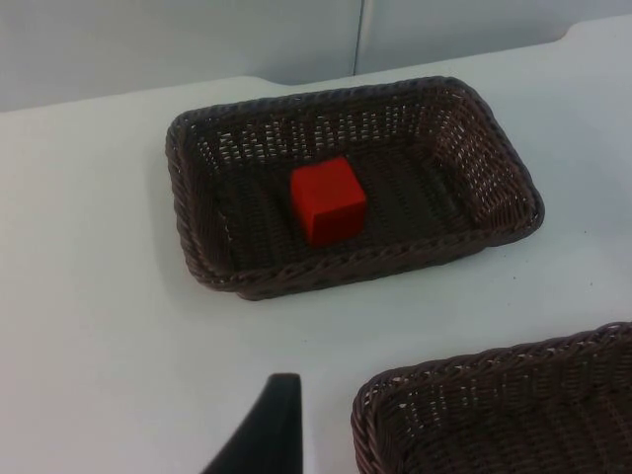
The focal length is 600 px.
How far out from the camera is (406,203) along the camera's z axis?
0.562 meters

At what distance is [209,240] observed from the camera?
0.477m

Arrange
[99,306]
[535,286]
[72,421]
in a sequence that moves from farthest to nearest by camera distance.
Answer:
1. [535,286]
2. [99,306]
3. [72,421]

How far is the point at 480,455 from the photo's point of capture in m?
0.437

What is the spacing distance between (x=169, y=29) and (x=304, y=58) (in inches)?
6.09

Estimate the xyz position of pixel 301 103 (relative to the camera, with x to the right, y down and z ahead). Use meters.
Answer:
(-0.017, -0.132, 0.552)

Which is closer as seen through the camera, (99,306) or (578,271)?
(99,306)

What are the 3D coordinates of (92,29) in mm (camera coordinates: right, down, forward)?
(-215, -207, 579)

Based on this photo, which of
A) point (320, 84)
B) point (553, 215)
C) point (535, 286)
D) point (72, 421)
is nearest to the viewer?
point (72, 421)

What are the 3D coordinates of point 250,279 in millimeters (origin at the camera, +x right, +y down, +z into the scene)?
(-51, 24, 442)

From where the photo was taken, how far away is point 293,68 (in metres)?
0.690

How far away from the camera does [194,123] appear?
53.5 cm

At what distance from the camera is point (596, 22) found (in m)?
0.769

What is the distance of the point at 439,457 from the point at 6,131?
509mm

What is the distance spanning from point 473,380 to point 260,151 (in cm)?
28.5

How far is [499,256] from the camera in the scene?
55.1cm

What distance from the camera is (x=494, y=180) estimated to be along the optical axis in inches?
21.27

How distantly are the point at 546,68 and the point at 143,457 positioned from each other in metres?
0.596

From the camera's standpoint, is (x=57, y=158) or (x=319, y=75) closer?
(x=57, y=158)

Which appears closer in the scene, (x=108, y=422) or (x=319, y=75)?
(x=108, y=422)

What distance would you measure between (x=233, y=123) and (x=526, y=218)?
266 millimetres

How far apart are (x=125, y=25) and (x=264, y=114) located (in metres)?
0.169

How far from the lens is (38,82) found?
1.992 ft
